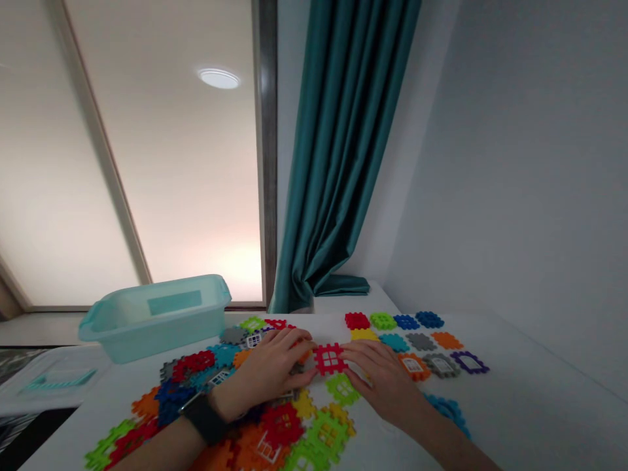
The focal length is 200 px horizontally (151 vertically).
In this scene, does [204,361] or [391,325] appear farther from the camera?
[391,325]

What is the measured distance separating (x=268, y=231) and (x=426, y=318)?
84.2cm

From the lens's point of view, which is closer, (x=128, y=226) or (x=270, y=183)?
(x=270, y=183)

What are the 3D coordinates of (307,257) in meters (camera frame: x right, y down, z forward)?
(-0.032, 0.150, 1.034)

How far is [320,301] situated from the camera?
103.6 centimetres

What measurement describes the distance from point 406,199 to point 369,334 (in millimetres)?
895

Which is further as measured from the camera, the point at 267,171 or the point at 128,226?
the point at 128,226

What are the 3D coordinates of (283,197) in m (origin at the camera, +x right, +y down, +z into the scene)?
(-0.153, -0.254, 1.019)

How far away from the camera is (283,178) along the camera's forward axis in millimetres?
977

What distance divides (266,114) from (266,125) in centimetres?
4.9

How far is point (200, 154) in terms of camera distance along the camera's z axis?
129.1cm

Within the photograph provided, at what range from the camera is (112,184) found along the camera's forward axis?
98.0 centimetres

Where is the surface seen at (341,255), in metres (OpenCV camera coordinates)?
(0.135, 0.130, 1.010)

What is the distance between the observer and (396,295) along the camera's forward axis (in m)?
1.272

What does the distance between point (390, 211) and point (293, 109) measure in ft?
2.558

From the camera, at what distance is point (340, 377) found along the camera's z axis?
1.279ft

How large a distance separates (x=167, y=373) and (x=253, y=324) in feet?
0.617

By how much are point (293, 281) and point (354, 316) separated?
62.5cm

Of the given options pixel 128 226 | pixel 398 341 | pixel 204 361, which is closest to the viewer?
pixel 204 361

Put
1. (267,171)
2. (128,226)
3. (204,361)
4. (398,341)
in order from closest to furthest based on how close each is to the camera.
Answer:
1. (204,361)
2. (398,341)
3. (267,171)
4. (128,226)

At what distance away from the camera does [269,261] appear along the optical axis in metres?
1.188

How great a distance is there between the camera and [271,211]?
1046mm

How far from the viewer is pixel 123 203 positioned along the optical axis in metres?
1.037
